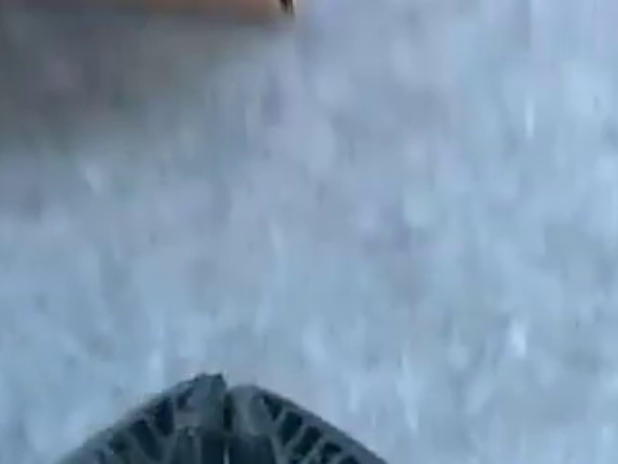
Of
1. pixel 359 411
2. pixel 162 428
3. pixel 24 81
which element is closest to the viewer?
pixel 162 428

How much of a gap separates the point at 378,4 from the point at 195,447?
11.5 centimetres

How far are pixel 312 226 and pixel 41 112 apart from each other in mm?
69

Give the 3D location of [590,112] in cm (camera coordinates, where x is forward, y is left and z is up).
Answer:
(17.5, -5.7, 2.4)

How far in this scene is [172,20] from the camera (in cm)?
19.9

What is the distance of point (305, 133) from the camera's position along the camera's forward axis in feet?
0.601

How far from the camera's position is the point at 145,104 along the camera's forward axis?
0.192 metres

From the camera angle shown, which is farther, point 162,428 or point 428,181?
point 428,181

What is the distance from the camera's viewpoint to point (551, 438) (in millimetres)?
153

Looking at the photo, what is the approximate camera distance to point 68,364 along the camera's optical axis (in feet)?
0.566

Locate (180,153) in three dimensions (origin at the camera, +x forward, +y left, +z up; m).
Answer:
(0.186, 0.027, 0.017)

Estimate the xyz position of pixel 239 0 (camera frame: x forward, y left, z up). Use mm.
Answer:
(194, 15, 51)

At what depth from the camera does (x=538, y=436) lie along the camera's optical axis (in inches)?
6.05

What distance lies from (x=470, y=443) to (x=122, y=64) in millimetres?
112

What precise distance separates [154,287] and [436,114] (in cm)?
6.8

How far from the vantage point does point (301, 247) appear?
0.174 meters

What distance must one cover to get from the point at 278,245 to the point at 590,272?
2.40 inches

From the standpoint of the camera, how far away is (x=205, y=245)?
0.581 ft

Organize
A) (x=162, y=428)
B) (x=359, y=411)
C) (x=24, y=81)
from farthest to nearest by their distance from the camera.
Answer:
(x=24, y=81)
(x=359, y=411)
(x=162, y=428)

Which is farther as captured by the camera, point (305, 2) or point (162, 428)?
point (305, 2)

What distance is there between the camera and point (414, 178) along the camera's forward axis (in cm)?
17.5

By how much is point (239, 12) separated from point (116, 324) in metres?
0.075
